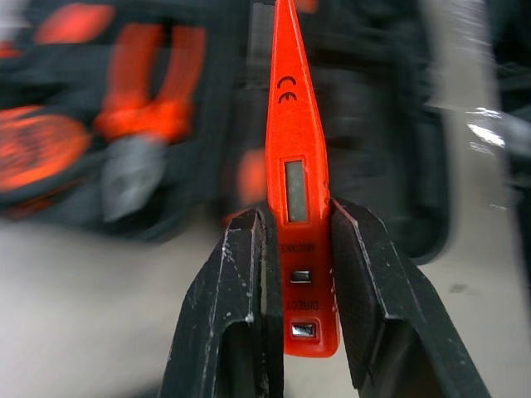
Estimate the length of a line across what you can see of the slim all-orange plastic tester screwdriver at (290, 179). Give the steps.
True size ~ 1.7 cm
Endpoints: (267, 181), (327, 176)
Apparent size = sqrt((327 - 267)**2 + (181 - 176)**2) = 60 px
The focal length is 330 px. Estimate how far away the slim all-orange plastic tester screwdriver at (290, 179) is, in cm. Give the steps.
Depth = focal length * true size / apparent size = 330 * 1.7 / 60 = 9.3 cm
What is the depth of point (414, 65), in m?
0.216
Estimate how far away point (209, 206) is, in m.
0.168
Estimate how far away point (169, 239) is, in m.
0.176
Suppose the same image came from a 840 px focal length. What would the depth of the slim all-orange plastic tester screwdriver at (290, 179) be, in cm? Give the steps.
Depth = focal length * true size / apparent size = 840 * 1.7 / 60 = 23.8 cm
